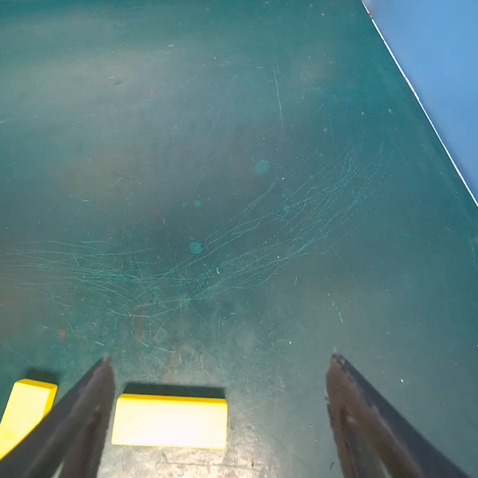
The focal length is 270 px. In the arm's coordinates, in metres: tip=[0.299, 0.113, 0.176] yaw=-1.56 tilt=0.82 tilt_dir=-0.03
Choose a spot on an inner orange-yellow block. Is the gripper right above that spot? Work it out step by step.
Inner orange-yellow block: pixel (32, 395)
Going straight down, the gripper lands at: (206, 354)
Offset right in the picture: about -0.144 m
Offset up in the picture: about -0.030 m
Picture right, in the arm's axes = (cos(yaw), sin(yaw)) = (cos(-1.56), sin(-1.56)) = (0.011, -1.000)
Picture up, in the arm's axes = (-sin(yaw), cos(yaw)) = (1.000, 0.011)
Move = offset right * picture right + offset up * picture up = -0.144 * (0.011, -1.000) + (-0.030) * (1.000, 0.011) = (-0.032, 0.144) m
New position = tip + move = (0.299, 0.113) + (-0.032, 0.144) = (0.267, 0.257) m
Distance to move = sqrt((-0.032)^2 + 0.144^2) = 0.148 m
Lined up (within 0.02 m)? 0.148 >= 0.02, so no
